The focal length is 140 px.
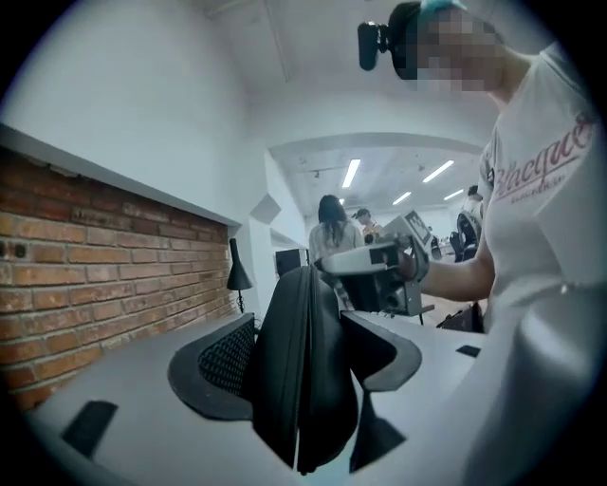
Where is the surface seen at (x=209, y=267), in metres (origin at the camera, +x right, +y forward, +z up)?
(-0.554, 0.772, -0.149)

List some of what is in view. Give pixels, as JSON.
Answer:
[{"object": "case", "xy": [307, 380]}]

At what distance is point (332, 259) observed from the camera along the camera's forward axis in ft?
0.535

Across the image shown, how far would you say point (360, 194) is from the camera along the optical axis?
164.02 inches

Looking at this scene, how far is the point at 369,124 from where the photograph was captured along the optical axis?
3.334ft

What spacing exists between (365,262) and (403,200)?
511.9 cm

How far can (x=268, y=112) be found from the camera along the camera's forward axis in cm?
120.2

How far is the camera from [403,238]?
173 millimetres

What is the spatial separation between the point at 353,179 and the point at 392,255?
3954 mm

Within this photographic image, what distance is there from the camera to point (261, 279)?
40.94 inches

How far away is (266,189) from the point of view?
3.367 feet

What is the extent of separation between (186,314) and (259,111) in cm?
192.9

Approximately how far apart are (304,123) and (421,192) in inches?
176.49

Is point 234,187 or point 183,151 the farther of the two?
point 234,187

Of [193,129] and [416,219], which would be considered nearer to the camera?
[416,219]

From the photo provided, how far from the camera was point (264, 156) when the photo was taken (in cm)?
106.7

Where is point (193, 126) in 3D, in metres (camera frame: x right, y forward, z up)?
(-0.546, 0.499, 0.586)
